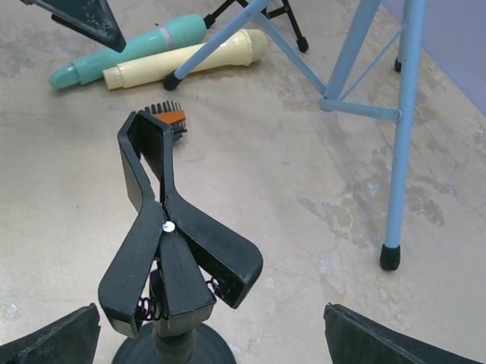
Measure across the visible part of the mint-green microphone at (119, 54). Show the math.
Actual span ≈ 23.3 cm
Edge pixels: (49, 80), (204, 24)
Apparent span = √((204 - 49)² + (80 - 24)²) = 165 px
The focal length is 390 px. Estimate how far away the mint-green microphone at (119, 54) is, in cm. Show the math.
Distance = focal length · actual span / apparent span = 390 · 23.3 / 165 = 55.1 cm
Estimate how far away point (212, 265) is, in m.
0.124
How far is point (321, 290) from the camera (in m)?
0.390
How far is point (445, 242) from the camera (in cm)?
43.6
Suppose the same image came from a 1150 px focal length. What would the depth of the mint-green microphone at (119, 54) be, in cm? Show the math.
Distance = focal length · actual span / apparent span = 1150 · 23.3 / 165 = 162.4 cm
